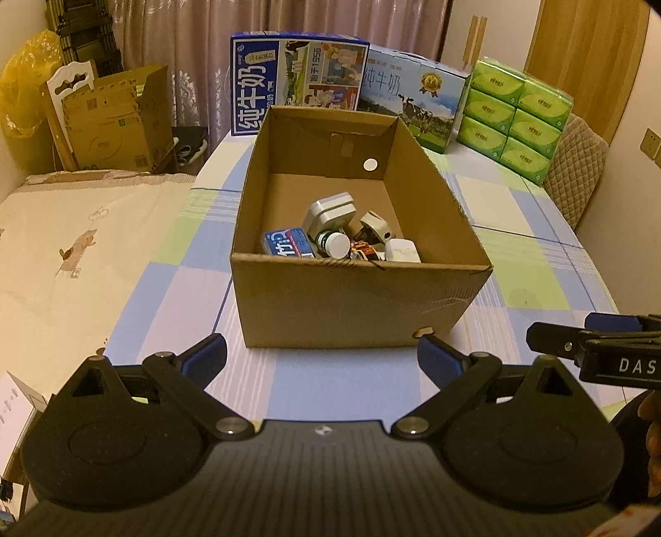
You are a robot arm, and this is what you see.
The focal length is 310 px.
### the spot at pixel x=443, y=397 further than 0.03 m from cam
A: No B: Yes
B

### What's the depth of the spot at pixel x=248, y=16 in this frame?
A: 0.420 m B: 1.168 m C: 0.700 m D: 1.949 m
B

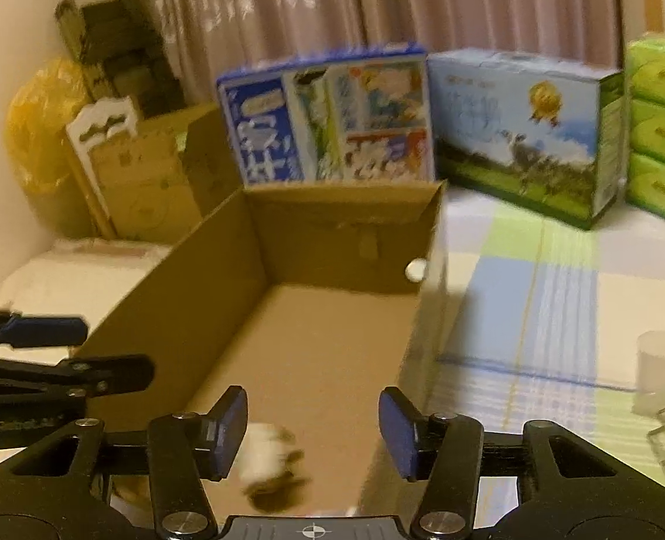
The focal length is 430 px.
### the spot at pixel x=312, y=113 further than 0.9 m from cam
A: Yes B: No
B

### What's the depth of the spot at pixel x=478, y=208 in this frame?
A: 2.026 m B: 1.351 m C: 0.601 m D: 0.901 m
C

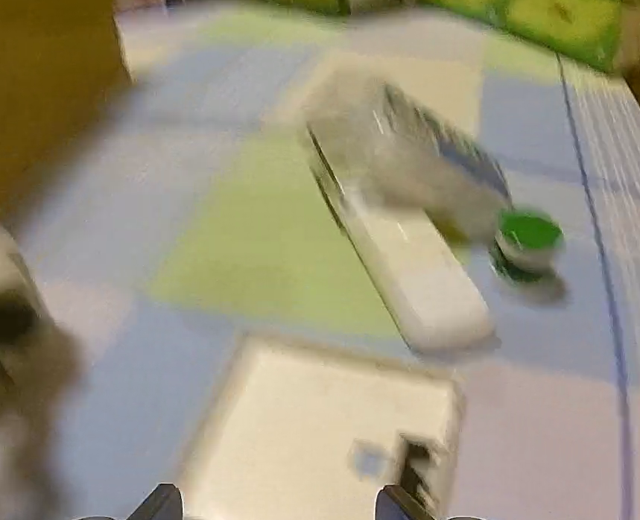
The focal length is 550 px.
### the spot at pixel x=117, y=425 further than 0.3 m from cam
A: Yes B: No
B

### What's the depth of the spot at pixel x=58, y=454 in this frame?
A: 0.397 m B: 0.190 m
B

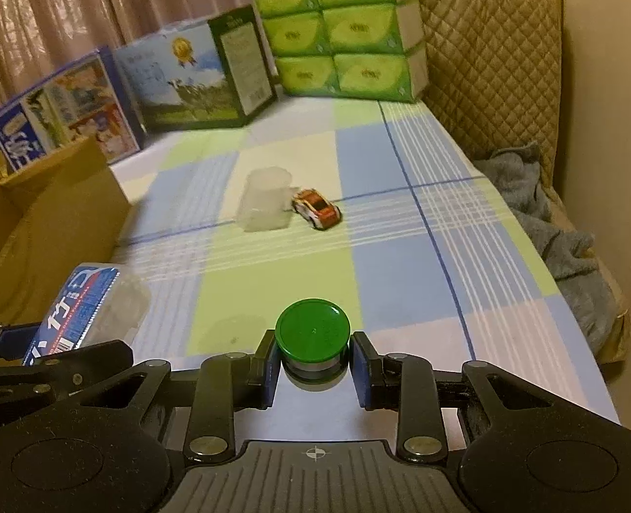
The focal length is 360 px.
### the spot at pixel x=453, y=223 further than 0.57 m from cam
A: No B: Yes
A

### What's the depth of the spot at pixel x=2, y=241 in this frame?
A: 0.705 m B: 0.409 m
B

